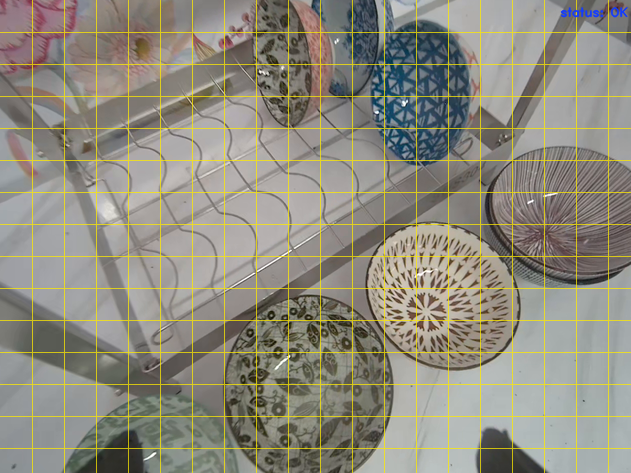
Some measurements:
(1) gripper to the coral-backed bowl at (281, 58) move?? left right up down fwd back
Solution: Left: 2.9cm / up: 10.1cm / forward: 39.4cm.
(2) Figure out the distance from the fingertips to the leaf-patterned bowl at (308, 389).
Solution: 19.3cm.
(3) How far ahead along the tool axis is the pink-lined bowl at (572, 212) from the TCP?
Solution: 22.8cm.
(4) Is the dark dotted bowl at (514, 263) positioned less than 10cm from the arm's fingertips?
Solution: No.
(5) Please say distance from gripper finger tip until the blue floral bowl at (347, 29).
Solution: 44.1cm.
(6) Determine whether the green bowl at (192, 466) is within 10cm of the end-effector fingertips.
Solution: No.
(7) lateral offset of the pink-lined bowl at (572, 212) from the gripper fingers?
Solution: Right: 24.0cm.
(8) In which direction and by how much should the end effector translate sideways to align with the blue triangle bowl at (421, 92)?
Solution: Right: 10.5cm.
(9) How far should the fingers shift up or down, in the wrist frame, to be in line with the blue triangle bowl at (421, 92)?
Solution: Up: 7.2cm.
